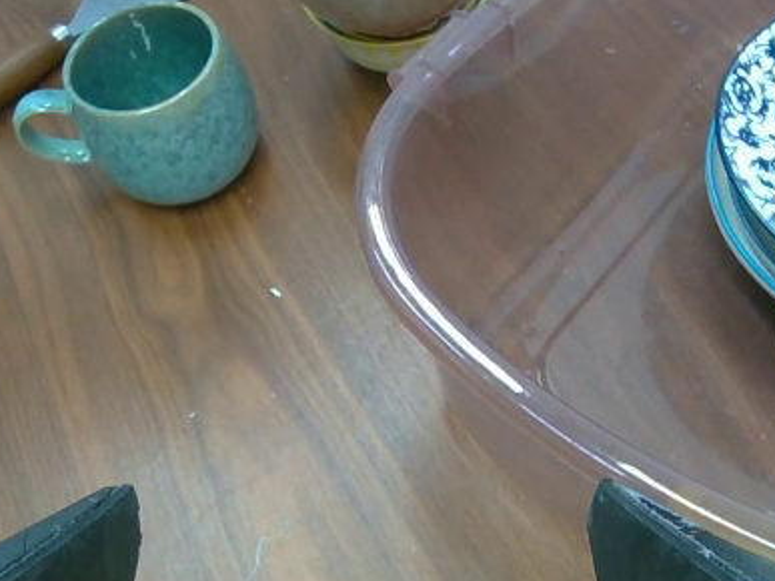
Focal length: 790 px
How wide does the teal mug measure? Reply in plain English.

Measured across, the teal mug comes to 0.117m.

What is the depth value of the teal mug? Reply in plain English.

In camera coordinates, the teal mug has a depth of 0.427m.

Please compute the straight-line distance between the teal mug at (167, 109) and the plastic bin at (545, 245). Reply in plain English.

Straight-line distance, the teal mug at (167, 109) to the plastic bin at (545, 245): 0.226m.

